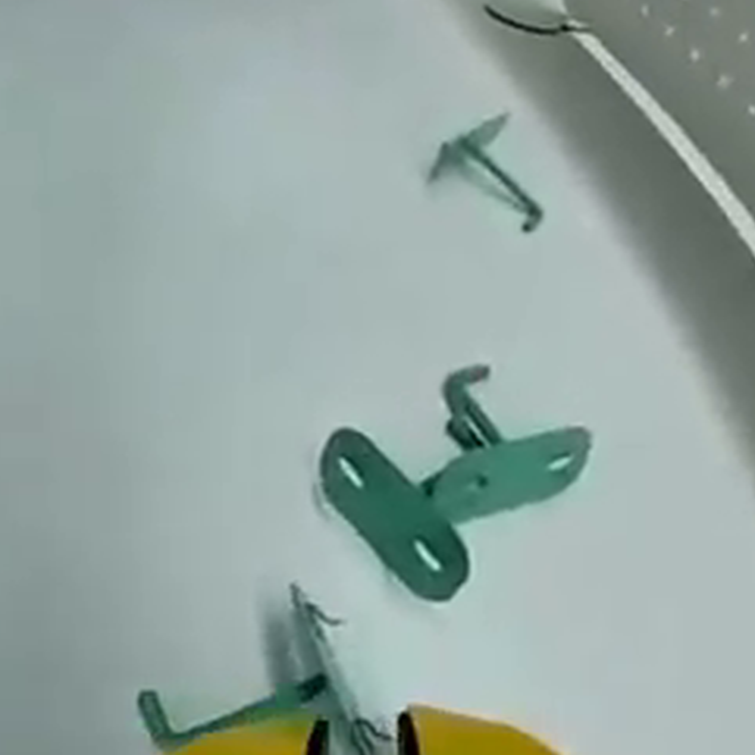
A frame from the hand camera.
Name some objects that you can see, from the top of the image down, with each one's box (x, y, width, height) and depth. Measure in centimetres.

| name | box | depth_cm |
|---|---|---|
| green metal hook | [429, 113, 116, 119] | 23.9 |
| green metal hook | [423, 367, 169, 159] | 15.2 |
| green metal hook | [320, 429, 150, 172] | 14.5 |

